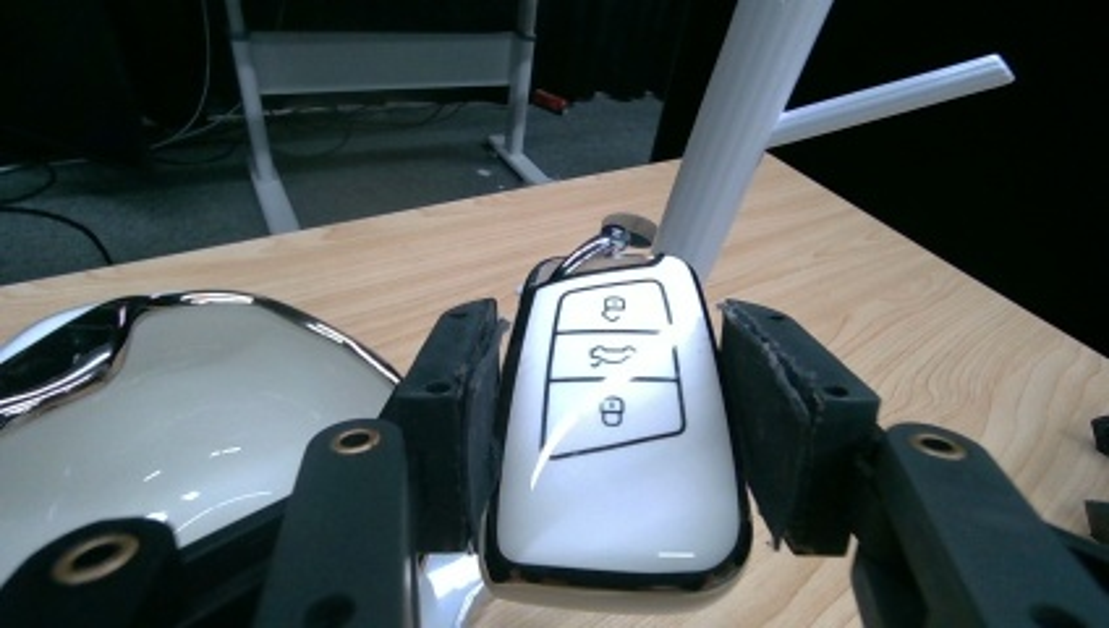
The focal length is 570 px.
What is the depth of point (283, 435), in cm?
21.4
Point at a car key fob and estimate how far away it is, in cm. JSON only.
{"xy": [618, 532], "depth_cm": 7.9}
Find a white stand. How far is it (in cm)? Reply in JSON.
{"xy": [286, 61], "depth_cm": 137.0}
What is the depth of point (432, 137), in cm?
190.1
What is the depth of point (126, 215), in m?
1.371
